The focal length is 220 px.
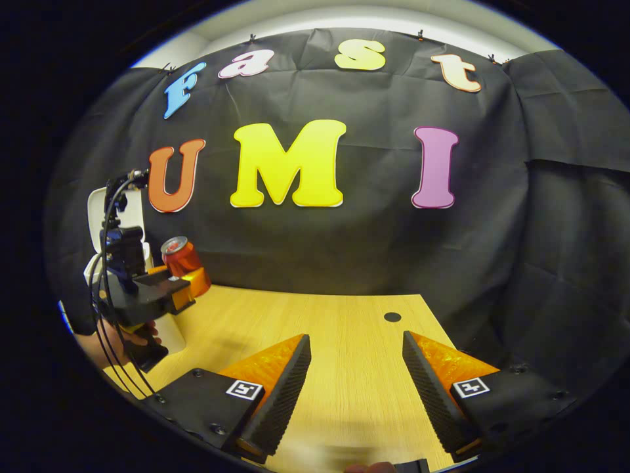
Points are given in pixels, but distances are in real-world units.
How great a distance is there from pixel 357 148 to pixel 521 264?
791 millimetres

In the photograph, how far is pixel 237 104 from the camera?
0.582 meters

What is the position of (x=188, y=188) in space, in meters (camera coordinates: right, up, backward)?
(-0.482, 0.201, -0.656)

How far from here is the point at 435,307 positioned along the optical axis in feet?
2.310

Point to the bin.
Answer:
(172, 338)

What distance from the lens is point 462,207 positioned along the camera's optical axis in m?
0.566

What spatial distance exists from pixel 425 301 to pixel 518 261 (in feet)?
1.454

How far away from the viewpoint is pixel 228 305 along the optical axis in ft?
2.181

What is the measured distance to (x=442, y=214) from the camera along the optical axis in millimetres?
586

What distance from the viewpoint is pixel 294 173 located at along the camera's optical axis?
616 millimetres

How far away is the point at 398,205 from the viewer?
1.965 ft

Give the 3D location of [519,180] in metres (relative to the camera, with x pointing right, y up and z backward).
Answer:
(0.747, 0.258, -0.470)

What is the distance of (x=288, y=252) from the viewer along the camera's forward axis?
69.5cm

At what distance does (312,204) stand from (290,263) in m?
0.239

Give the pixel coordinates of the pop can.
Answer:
(180, 256)

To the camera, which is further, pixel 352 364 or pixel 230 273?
pixel 230 273

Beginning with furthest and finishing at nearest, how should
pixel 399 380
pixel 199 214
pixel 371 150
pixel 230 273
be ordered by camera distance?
1. pixel 230 273
2. pixel 199 214
3. pixel 371 150
4. pixel 399 380

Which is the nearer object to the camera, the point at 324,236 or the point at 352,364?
the point at 352,364

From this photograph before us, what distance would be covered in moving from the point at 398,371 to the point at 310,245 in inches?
19.38
